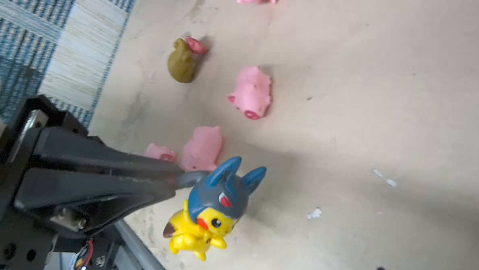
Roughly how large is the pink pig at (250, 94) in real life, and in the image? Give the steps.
Physical size ≈ 3.7 cm
Opposite edges: (242, 111), (263, 72)
Apparent size = √((263 - 242)² + (111 - 72)²) = 44 px
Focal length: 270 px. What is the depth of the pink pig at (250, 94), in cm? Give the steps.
Distance from the camera = focal length · physical size / apparent size = 270 · 3.7 / 44 = 22.7 cm
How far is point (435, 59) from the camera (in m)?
0.16
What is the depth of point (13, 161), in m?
0.15
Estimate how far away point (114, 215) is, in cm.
18.2
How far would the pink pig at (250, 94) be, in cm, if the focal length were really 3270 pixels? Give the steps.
Distance from the camera = focal length · physical size / apparent size = 3270 · 3.7 / 44 = 275.0 cm
